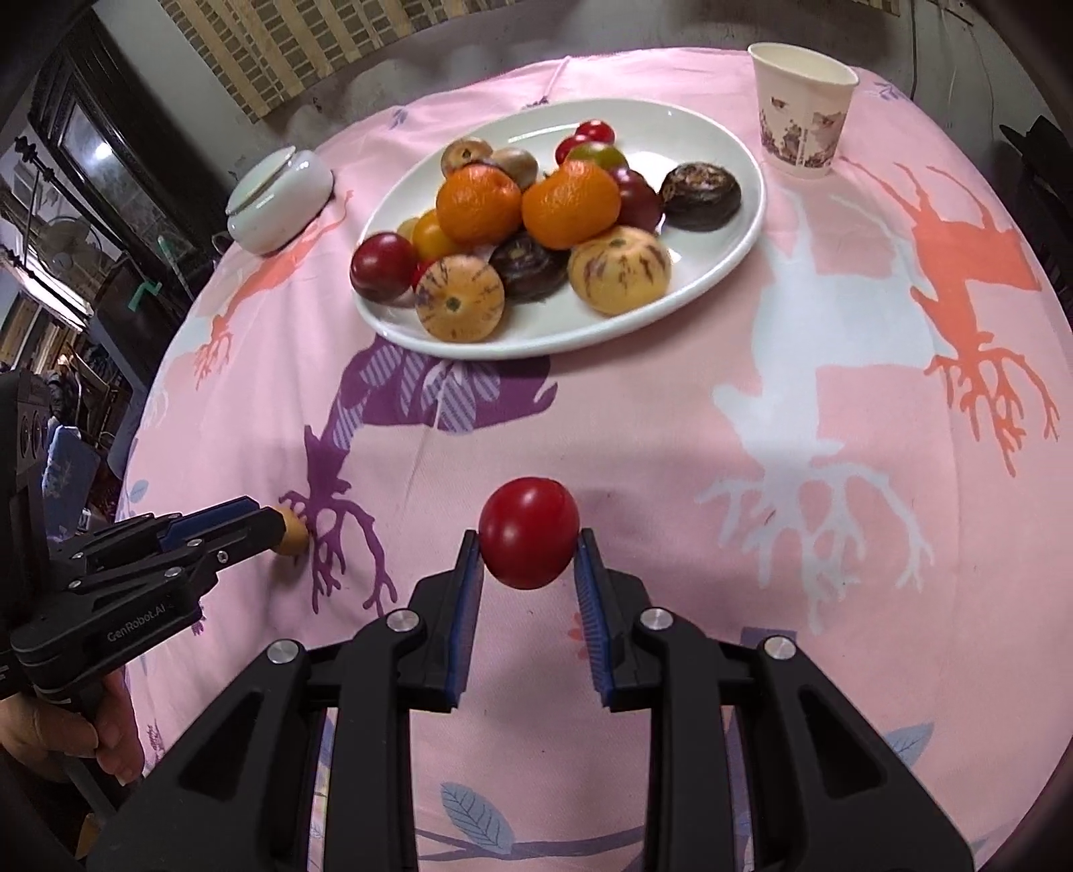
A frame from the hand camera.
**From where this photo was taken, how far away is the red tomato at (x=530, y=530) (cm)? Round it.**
That's 11 cm.

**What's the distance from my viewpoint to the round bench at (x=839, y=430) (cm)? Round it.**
Its depth is about 14 cm.

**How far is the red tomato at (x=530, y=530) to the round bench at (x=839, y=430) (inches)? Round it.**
My estimate is 5 in.

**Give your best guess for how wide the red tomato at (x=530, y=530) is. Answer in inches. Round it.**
Maybe 1 in.

